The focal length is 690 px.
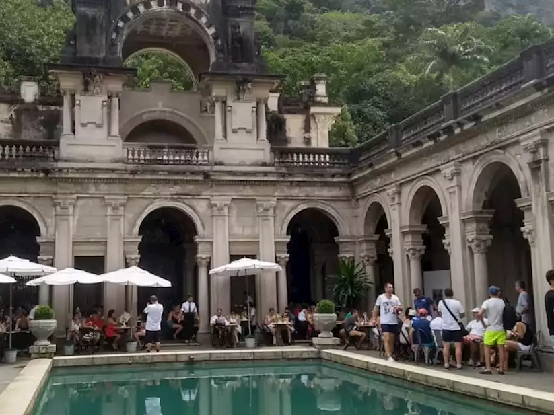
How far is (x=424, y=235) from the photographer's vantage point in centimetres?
2155

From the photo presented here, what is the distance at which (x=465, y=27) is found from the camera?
41.7 meters

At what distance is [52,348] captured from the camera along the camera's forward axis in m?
15.5

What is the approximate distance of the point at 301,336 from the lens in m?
20.6

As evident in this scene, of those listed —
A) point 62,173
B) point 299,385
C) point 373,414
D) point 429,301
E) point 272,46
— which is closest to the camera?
point 373,414

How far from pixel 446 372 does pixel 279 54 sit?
42248 mm

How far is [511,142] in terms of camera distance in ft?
46.6

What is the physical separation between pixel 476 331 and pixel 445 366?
925 millimetres

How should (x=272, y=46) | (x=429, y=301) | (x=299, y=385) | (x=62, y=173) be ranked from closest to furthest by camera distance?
(x=299, y=385)
(x=429, y=301)
(x=62, y=173)
(x=272, y=46)

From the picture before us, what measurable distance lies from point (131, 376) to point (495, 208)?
10.1 metres

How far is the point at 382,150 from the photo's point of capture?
65.2ft

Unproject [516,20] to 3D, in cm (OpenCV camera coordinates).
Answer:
(1630, -1279, 4827)

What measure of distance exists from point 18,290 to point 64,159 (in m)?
4.95

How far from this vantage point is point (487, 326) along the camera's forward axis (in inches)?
495

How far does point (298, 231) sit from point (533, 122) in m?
12.2

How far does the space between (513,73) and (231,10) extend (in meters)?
10.5

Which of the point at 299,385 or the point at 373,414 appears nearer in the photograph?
the point at 373,414

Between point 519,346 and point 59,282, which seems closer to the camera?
point 519,346

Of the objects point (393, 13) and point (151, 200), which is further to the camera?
point (393, 13)

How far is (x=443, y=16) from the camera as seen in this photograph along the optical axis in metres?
56.1

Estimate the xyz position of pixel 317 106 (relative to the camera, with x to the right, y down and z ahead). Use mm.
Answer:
(1535, -3875, 26594)

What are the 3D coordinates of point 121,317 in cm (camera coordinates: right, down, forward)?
(-429, 303, 1886)

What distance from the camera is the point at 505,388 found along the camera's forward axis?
9.57 meters
